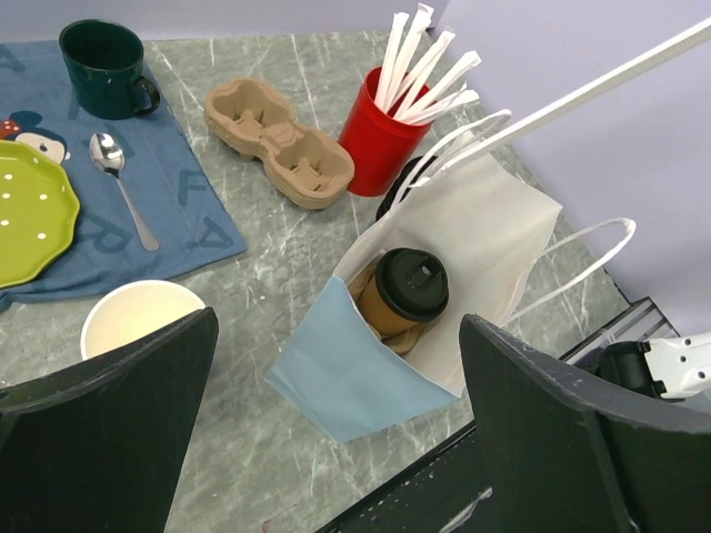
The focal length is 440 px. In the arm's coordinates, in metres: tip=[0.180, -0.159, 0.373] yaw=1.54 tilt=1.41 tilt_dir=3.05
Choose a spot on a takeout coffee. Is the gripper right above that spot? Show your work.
Takeout coffee: pixel (406, 293)
Spot straight below the gripper: (223, 450)
Offset right in the image: about 0.148 m
Offset up in the image: about 0.145 m
Image right, in the arm's axes = (cos(yaw), sin(yaw)) = (cos(1.54), sin(1.54)) = (0.031, 1.000)
Image up, in the arm's axes = (-sin(yaw), cos(yaw)) = (-1.000, 0.031)
Move = offset right * image right + offset up * image up = 0.148 * (0.031, 1.000) + 0.145 * (-1.000, 0.031) = (-0.140, 0.152) m
New position = tip + move = (0.180, -0.159) + (-0.140, 0.152) = (0.040, -0.007) m
Length of the move = sqrt((-0.140)^2 + 0.152^2) = 0.207 m
Lined up (within 0.02 m)? 0.207 >= 0.02, so no
